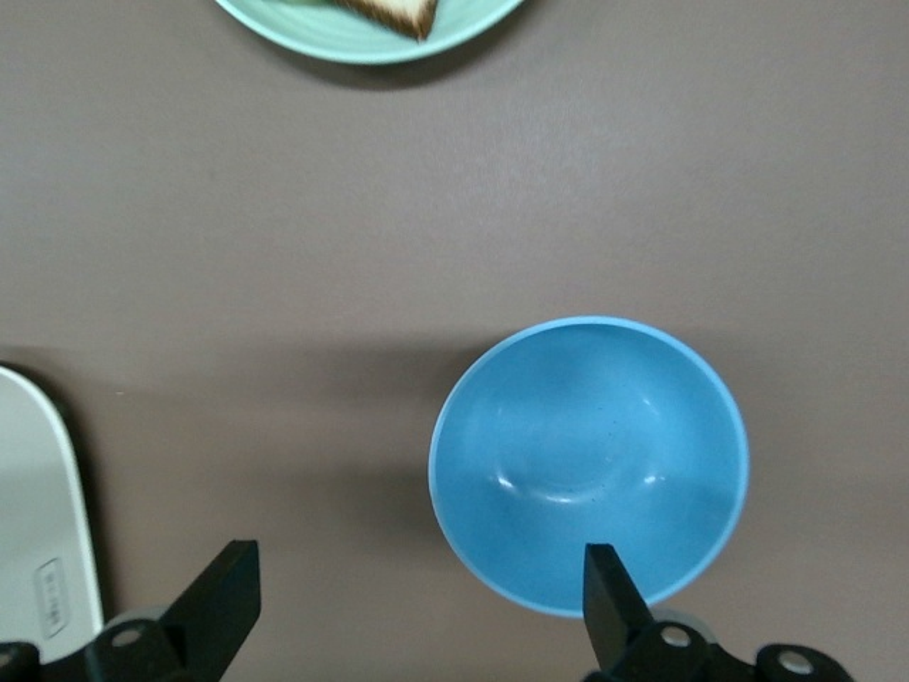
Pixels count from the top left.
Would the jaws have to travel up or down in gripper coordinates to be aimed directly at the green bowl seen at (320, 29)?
Up.

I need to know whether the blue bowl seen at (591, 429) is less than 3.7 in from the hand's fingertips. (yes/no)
No.

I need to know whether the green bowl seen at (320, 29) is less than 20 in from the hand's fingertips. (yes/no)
Yes.

